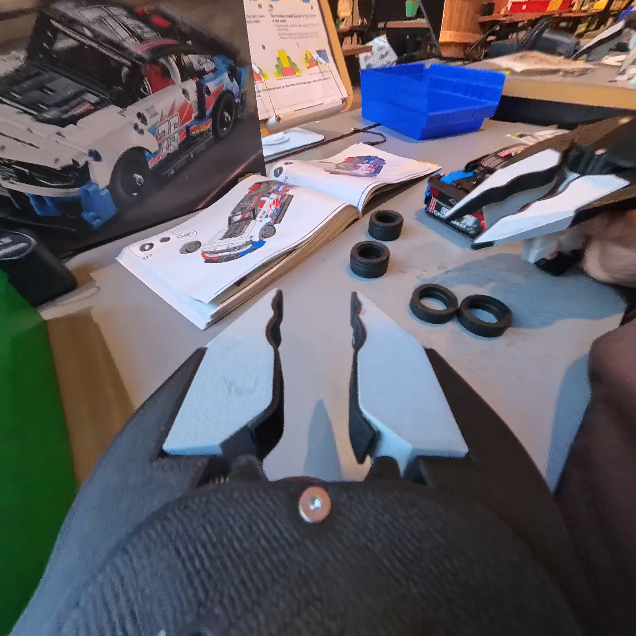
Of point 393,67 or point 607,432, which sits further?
point 393,67

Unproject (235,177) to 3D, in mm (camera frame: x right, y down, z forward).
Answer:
(-133, -226, 428)

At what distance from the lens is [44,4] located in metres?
0.233

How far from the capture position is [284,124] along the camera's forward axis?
49.8cm

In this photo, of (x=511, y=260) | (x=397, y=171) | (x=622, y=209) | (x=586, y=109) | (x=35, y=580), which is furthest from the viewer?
(x=586, y=109)

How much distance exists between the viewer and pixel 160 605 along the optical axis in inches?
1.53

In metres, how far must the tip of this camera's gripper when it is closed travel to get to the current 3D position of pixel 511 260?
0.282

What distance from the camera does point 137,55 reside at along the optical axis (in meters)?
0.287

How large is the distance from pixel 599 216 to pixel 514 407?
17.5cm

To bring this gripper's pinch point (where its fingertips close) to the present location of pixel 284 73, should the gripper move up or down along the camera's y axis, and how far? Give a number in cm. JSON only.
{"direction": "up", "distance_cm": 44.4}

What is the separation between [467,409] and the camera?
0.072 meters

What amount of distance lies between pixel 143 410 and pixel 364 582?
64mm

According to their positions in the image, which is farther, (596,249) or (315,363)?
(596,249)

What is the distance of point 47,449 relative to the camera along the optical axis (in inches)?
6.27

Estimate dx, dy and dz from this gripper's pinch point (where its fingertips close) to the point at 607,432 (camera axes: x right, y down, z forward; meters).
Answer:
(0.185, 0.089, 0.019)

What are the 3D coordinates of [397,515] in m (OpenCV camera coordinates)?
(0.014, 0.036, 0.048)

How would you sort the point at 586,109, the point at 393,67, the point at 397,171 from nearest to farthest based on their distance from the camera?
the point at 397,171 → the point at 586,109 → the point at 393,67

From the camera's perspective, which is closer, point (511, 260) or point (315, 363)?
point (315, 363)

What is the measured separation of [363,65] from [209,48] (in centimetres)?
347.1

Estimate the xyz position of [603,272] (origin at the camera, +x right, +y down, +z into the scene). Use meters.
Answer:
(0.287, -0.046, 0.268)

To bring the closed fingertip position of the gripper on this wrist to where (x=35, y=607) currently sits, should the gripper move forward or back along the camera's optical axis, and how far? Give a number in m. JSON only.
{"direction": "back", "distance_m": 0.111}

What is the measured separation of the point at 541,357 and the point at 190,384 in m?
0.268

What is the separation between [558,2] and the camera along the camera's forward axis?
3.586m

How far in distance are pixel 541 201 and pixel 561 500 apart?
0.204m

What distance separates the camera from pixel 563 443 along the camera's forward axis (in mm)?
179

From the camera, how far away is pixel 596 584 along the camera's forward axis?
12.9cm
